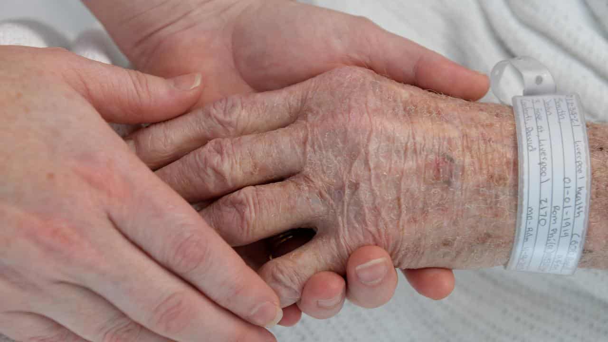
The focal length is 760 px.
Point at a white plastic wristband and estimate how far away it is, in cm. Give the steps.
Location: (546, 168)
Endpoints: (534, 59), (559, 272)
Apparent size = sqrt((559 - 534)**2 + (272 - 59)**2) = 214 px
True size ~ 8.0 cm
Distance = focal length * true size / apparent size = 760 * 8.0 / 214 = 28.4 cm
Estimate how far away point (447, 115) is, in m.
0.30
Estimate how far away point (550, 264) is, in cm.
29.0
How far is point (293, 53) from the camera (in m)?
0.32
